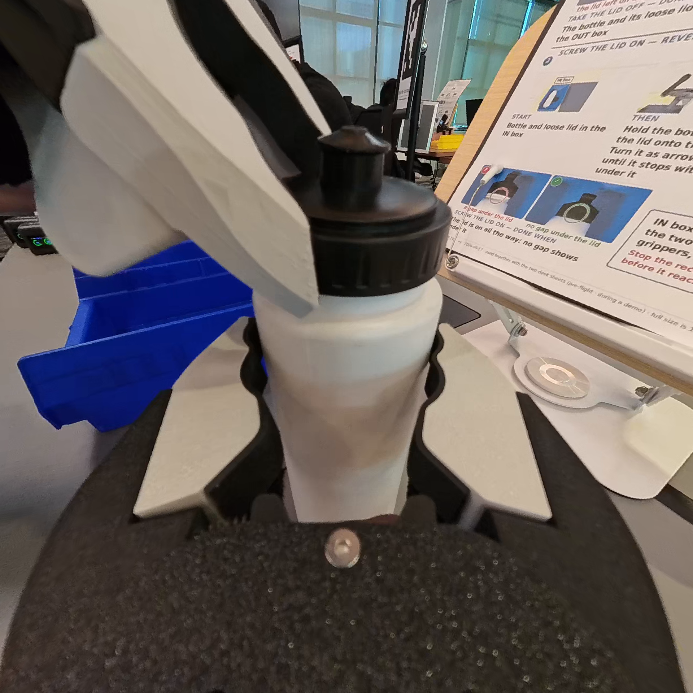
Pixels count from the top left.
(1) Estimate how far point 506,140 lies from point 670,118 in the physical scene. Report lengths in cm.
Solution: 10.3 cm
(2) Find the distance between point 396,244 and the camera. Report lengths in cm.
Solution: 7.4 cm
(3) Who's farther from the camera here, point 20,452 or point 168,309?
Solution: Point 168,309
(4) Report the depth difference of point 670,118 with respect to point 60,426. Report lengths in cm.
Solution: -5.6 cm
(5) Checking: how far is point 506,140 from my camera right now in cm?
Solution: 25.6 cm
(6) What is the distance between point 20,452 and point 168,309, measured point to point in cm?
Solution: 21.6 cm
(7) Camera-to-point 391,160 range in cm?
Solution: 121.7 cm
